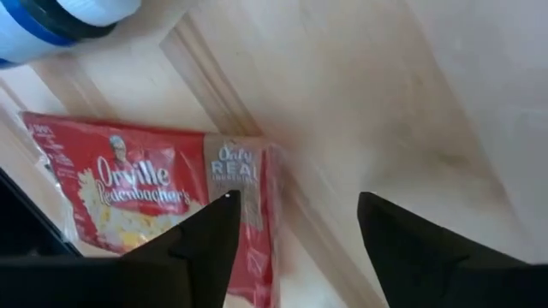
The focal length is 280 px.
Prompt: Let me know whether point x=151, y=174 is farther from the camera than 6.7 cm. (yes/no)
Response: yes

Prompt: What distance is point x=139, y=183 from the camera at? Answer in a sentence.
Response: Point x=139, y=183 sits about 14.8 cm away.

Prompt: From the camera, how far is point x=352, y=133? Tell me briefly.
Response: About 11.0 cm from the camera.

Prompt: Measure how much further back point x=157, y=102 is relative to point x=412, y=252. Answer in a sentence.
Response: The gap is 7.3 cm.

Prompt: Using depth, how far is point x=157, y=102 from point x=151, y=174? Tell me briefly.
Response: About 3.8 cm apart.

Prompt: Depth estimate for point x=523, y=186, please. Tell me briefly.
Response: Depth: 9.5 cm.

